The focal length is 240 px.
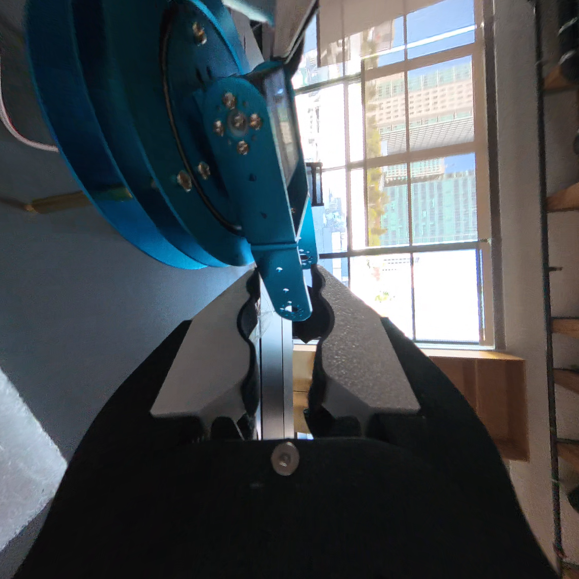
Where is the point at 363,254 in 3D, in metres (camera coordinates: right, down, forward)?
(1.012, -0.470, 3.308)

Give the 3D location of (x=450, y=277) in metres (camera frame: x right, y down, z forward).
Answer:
(1.988, -0.150, 2.991)

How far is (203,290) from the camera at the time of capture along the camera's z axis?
0.703ft

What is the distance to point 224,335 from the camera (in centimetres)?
8.6

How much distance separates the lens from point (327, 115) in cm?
343.9

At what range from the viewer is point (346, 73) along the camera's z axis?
3327 mm

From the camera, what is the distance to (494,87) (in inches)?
106.19

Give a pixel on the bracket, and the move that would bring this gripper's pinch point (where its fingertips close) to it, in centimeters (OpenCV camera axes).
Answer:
(288, 294), offset (0.1, 1.6, -2.2)

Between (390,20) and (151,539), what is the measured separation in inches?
190.04

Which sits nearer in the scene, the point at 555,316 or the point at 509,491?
the point at 509,491

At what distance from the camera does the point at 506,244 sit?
8.659ft

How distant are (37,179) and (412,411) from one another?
6.56 inches

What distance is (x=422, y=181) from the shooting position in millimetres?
3106

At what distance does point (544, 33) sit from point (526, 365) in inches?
130.41

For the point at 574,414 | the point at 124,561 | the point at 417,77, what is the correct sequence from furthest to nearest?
the point at 417,77 → the point at 574,414 → the point at 124,561

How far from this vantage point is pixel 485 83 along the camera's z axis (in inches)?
112.79

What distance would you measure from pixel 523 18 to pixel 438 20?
0.904 m

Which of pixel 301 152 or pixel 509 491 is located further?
pixel 301 152
